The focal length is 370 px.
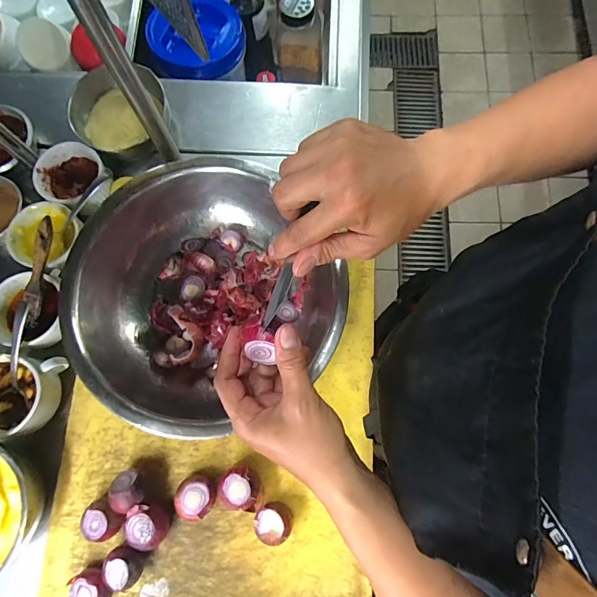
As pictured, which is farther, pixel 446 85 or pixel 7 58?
pixel 446 85

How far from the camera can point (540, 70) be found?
69.22 inches

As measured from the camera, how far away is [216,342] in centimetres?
46.3

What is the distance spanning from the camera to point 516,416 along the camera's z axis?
204 mm

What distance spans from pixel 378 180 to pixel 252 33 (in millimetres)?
643

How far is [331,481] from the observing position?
0.273 m

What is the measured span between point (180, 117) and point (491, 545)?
0.656 metres

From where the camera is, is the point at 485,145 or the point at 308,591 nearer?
the point at 485,145

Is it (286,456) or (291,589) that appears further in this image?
(291,589)

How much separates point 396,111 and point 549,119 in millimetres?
1530

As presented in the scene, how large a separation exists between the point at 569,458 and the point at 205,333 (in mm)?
391

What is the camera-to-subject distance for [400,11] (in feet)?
5.881

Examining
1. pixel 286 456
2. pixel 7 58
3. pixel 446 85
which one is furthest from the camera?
pixel 446 85

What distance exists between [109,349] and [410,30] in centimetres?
203.3

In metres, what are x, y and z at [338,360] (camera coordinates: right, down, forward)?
(0.054, 0.084, 0.506)

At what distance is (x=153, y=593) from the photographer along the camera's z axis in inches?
17.51

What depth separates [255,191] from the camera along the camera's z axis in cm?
49.1

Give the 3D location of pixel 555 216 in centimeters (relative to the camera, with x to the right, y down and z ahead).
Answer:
(17.2, -5.5, 25.0)

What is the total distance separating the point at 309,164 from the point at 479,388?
187 millimetres

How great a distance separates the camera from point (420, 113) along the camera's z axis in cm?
165.3

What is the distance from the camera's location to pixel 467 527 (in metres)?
0.216

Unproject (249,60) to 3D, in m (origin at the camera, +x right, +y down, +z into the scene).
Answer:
(-0.098, -0.477, 0.749)

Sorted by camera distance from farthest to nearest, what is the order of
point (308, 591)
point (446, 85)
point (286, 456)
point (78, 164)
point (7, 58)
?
point (446, 85), point (7, 58), point (78, 164), point (308, 591), point (286, 456)
